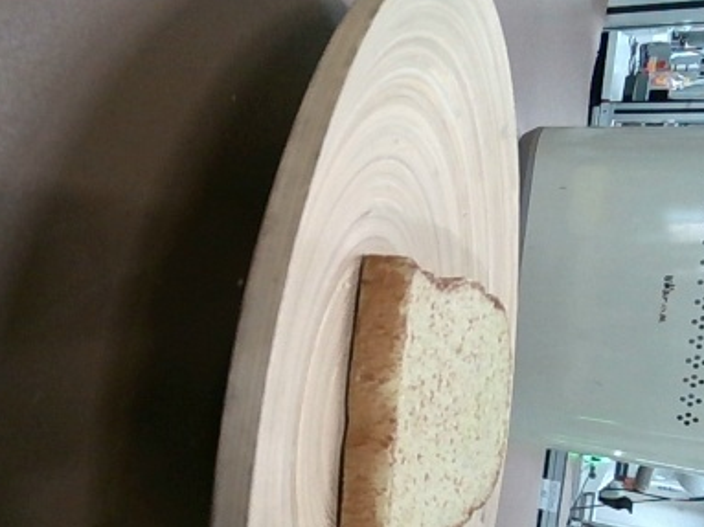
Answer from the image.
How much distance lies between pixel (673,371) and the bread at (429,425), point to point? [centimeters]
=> 32.0 centimeters
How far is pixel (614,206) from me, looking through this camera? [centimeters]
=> 51.6 centimeters
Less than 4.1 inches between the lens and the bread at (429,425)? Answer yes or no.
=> no
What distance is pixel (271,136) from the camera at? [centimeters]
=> 20.7 centimeters
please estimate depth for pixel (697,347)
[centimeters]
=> 49.2 centimeters
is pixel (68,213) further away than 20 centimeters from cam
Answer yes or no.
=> no
